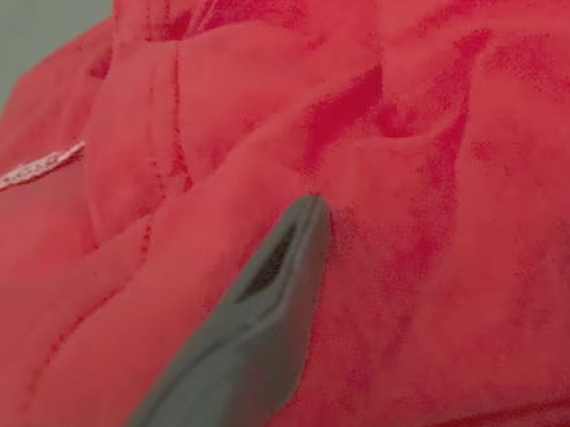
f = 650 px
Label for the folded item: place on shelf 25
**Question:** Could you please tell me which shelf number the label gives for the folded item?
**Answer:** The label says the folded item should go on shelf 25.

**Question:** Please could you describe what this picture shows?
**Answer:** The picture shows a dark grey gripper tip over a crumpled red garment with stitched seams and a pale cord at the left, with a plain greyish surface in the top left corner.

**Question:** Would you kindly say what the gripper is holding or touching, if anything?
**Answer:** The gripper doesn't appear to be holding anything, though its tip is at or just above the red fabric.

**Question:** I'm wondering how far the garment seen at x=422, y=21 is from the spot at x=352, y=98. (in cm)
**Answer:** About 2.3 centimeters

**Question:** How far back from the lens is the spot at x=426, y=65, in cm?
**Answer:** About 13.1 centimeters

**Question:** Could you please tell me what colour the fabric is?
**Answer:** The fabric is red.

**Question:** Give me the depth of the spot at x=372, y=101. (in cm)
**Answer:** About 13.9 centimeters

**Question:** Give me the range from the camera to the garment seen at x=422, y=21. (in cm)
**Answer:** About 13.5 centimeters

